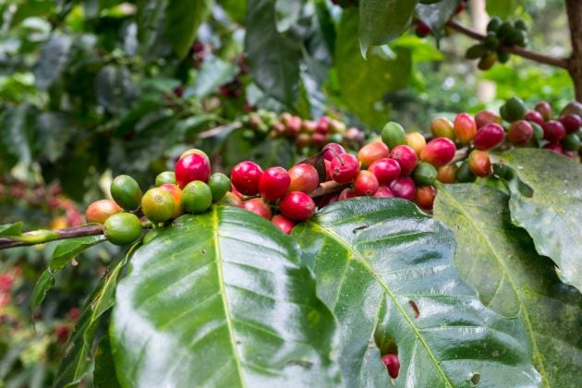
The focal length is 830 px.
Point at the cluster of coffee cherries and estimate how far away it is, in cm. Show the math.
Pixel: (304, 129)
Endpoints: (243, 120), (365, 138)
Size in the image = √((365 - 243)² + (138 - 120)²) = 123 px
Actual size ≈ 8.8 cm
Depth = focal length × actual size / size in the image = 830 × 8.8 / 123 = 59.4 cm
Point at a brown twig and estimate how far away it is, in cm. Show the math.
Pixel: (512, 48)
Endpoints: (447, 24), (568, 67)
Size in the image = √((568 - 447)² + (67 - 24)²) = 128 px
Actual size ≈ 7.0 cm
Depth = focal length × actual size / size in the image = 830 × 7.0 / 128 = 45.4 cm
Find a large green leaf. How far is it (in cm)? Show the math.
Pixel: (367, 73)
Endpoints: (345, 10), (384, 121)
Size in the image = √((384 - 345)² + (121 - 10)²) = 118 px
Actual size ≈ 7.9 cm
Depth = focal length × actual size / size in the image = 830 × 7.9 / 118 = 55.6 cm
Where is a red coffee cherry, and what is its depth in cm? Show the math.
Pixel: (297, 206)
Endpoints: (280, 203), (314, 210)
Size in the image = √((314 - 280)² + (210 - 203)²) = 35 px
Actual size ≈ 1.4 cm
Depth = focal length × actual size / size in the image = 830 × 1.4 / 35 = 33.2 cm
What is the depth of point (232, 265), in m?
0.290
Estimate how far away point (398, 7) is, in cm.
33.7
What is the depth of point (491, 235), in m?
0.340
